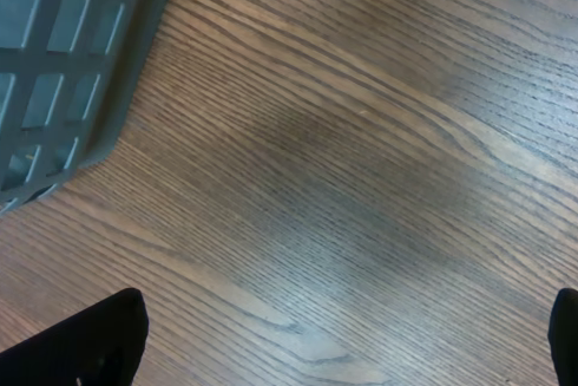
How long is a straight line from the fingertips to the grey plastic basket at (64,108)? Measure in millimetres. A rough figure will do. Just the number.

170

